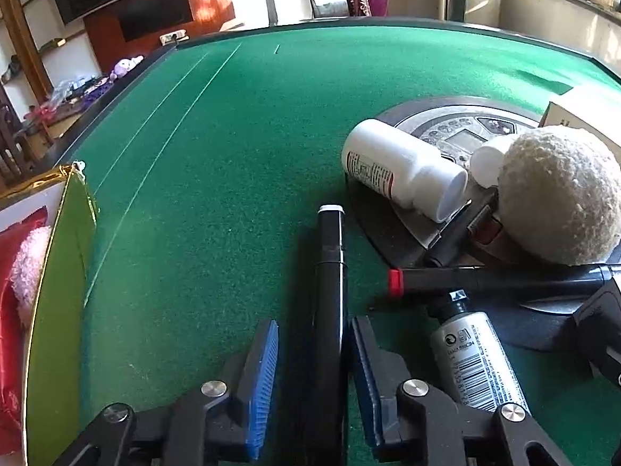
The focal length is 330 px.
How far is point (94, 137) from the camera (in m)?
0.283
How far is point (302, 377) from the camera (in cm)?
12.1
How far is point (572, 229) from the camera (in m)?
0.097
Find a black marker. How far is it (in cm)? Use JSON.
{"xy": [325, 423], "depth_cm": 9.4}
